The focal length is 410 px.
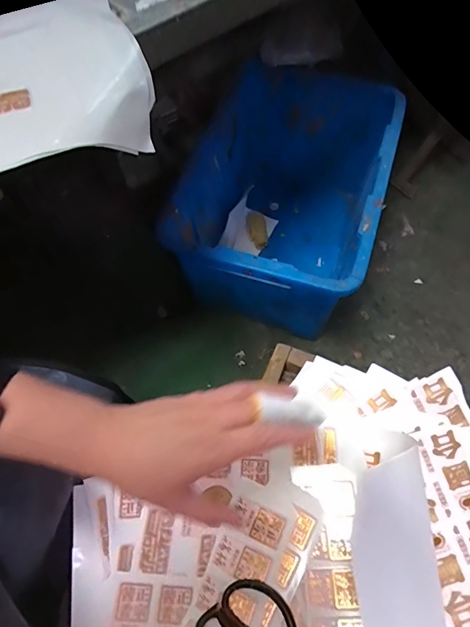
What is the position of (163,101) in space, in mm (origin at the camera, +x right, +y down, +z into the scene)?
(-217, -641, 1243)

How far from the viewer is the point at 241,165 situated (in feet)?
3.460

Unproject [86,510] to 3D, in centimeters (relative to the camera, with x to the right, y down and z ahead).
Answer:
(-15.1, 20.1, 41.8)

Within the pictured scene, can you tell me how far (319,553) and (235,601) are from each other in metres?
0.096

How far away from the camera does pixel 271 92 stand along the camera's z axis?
106.6cm

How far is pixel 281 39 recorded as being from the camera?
4.629 feet

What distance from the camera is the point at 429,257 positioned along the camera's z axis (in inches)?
42.53

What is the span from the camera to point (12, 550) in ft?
1.160

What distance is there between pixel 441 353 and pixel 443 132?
2.091 feet

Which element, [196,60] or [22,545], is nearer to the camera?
[22,545]

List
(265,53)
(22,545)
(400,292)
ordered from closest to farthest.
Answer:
(22,545)
(400,292)
(265,53)

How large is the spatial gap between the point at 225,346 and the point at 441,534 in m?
0.692

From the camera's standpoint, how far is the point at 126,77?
1.336 ft

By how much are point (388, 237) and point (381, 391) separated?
70.8 centimetres

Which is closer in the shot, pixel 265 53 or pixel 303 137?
pixel 303 137

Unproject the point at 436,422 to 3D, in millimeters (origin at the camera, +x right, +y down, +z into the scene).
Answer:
(237, 128, 485)

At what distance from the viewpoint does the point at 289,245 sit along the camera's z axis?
109.0 centimetres

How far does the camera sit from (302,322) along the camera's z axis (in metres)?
0.918

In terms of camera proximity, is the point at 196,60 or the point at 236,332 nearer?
the point at 236,332

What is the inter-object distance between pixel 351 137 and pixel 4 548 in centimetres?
112.1

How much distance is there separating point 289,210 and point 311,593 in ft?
3.022

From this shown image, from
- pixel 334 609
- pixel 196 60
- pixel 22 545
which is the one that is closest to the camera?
pixel 22 545

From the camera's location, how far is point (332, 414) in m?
0.495
